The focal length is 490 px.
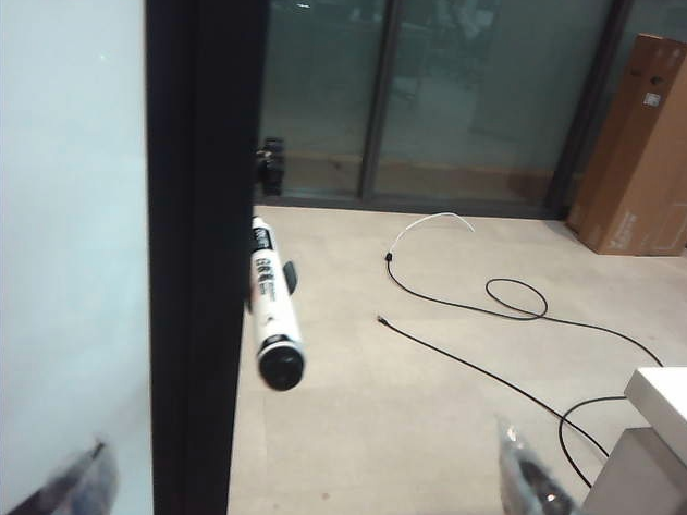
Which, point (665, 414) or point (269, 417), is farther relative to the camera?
point (269, 417)

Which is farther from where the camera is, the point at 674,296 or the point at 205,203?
the point at 674,296

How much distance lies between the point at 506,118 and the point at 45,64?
2444mm

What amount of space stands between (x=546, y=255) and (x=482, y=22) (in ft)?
3.56

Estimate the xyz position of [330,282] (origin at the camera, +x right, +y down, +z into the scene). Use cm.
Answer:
(-4.8, 9.1, 180.3)

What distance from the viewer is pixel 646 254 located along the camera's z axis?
8.165 feet

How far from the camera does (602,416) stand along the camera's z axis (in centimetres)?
141.9

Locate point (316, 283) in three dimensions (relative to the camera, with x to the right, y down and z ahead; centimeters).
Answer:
(-9.8, 9.4, 177.9)

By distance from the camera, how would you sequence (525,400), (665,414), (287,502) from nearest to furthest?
1. (665,414)
2. (287,502)
3. (525,400)

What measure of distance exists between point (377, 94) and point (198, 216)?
2.06 metres

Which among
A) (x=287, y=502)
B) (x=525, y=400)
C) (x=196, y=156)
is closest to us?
(x=196, y=156)

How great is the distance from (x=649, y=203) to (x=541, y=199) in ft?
1.68

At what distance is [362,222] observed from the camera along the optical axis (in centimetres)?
229.8

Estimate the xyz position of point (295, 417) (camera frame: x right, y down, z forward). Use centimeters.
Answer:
(-11.9, 39.7, 123.2)

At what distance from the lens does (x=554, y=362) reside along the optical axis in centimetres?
161.7

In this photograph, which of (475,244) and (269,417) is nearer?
(269,417)

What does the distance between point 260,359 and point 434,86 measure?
2.21 metres

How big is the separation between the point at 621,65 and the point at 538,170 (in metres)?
0.59

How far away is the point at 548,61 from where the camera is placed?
2.25 meters

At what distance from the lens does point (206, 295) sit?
18.8 centimetres

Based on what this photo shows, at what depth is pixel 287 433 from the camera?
1185 millimetres

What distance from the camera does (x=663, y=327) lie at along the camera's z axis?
193.4cm

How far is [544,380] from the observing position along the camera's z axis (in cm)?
152.6
